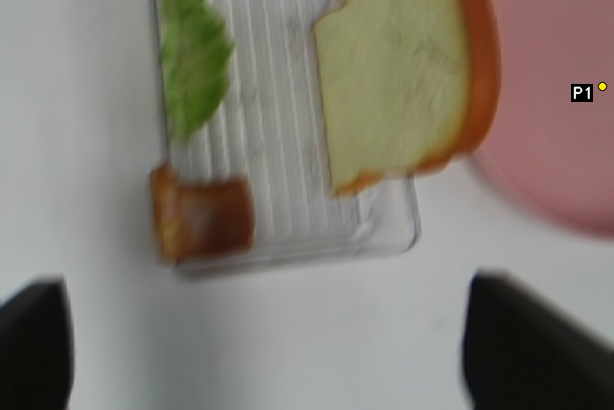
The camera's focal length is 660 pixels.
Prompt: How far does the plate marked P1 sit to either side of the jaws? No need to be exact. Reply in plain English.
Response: Best guess: 23 cm to the right.

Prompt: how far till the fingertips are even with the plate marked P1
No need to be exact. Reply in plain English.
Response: I'd say 33 cm.

